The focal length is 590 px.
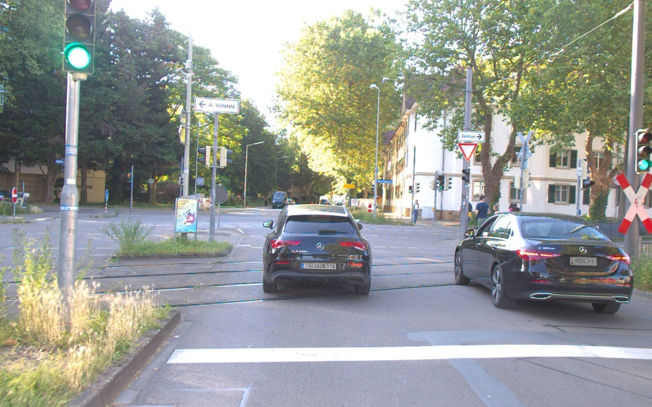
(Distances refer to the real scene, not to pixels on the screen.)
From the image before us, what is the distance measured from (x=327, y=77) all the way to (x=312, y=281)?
4879cm

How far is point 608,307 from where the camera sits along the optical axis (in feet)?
28.8

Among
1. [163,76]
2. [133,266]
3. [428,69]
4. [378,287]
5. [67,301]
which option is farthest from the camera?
[163,76]

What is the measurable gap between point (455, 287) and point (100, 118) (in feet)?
140

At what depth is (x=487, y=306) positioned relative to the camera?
29.4 feet

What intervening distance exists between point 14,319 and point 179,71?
54.0 metres

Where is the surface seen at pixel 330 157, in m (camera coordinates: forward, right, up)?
(67.85, 0.50, 5.04)

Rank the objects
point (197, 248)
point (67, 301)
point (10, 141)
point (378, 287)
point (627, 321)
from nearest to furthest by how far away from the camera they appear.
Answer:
point (67, 301) < point (627, 321) < point (378, 287) < point (197, 248) < point (10, 141)

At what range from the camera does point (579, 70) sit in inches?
1141

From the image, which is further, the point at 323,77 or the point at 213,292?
the point at 323,77

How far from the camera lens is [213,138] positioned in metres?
65.6

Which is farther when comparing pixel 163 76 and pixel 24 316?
pixel 163 76

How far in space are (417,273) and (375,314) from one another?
5.41 meters

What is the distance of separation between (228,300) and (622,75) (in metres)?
23.1

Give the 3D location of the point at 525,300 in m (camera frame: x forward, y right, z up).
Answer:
(8.45, 2.85, -1.33)

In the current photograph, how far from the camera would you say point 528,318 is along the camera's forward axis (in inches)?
316

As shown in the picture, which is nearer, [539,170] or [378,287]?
[378,287]

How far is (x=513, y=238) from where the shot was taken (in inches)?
350

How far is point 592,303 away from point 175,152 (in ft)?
163

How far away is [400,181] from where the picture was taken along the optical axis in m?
70.8

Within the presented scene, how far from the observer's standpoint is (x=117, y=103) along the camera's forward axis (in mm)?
48934

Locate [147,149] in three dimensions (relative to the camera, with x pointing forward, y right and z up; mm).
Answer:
(51382, -15478, 4468)

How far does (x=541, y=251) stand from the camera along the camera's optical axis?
802cm
